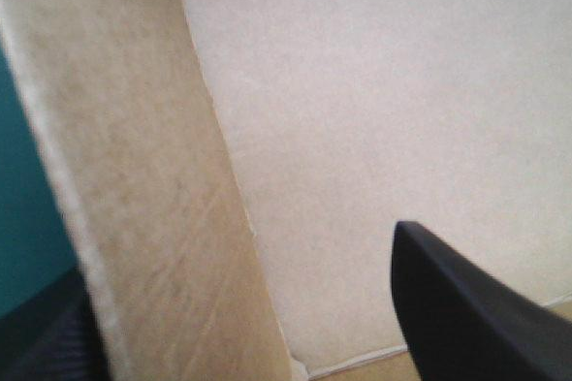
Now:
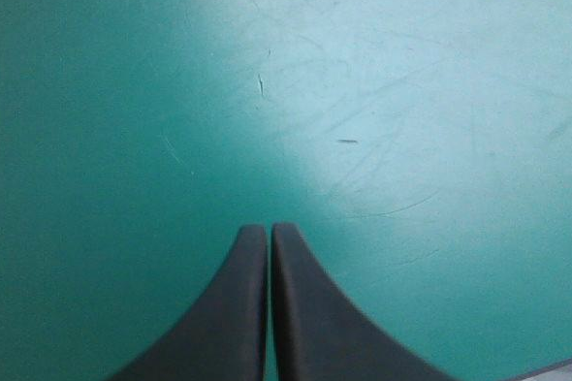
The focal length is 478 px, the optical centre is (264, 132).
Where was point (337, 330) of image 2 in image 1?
on the gripper
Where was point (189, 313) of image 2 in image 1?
on the gripper
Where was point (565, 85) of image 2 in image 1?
out of view
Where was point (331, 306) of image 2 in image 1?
on the gripper
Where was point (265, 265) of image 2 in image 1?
on the gripper
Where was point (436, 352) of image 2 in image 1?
out of view
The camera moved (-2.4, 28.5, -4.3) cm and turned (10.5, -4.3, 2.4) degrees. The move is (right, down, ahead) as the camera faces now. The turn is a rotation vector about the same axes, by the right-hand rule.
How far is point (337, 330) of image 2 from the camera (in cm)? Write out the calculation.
Same point in image 1: it moves with the camera, so can't triangulate
Depth ~ 7.2 cm
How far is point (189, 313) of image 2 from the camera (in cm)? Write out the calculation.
Same point in image 1: it moves with the camera, so can't triangulate
Depth ~ 7.8 cm
